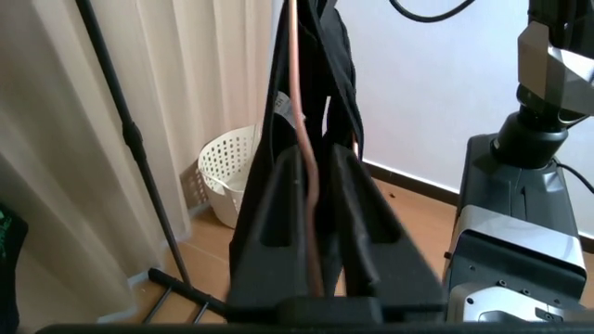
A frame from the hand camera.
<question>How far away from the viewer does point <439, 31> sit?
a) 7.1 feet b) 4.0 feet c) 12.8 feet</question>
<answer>b) 4.0 feet</answer>
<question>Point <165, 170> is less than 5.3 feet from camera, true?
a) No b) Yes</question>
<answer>b) Yes</answer>
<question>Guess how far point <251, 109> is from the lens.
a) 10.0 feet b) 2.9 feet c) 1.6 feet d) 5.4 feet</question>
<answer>d) 5.4 feet</answer>
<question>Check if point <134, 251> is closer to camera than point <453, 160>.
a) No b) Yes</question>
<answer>b) Yes</answer>
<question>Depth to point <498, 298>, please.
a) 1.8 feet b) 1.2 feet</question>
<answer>b) 1.2 feet</answer>
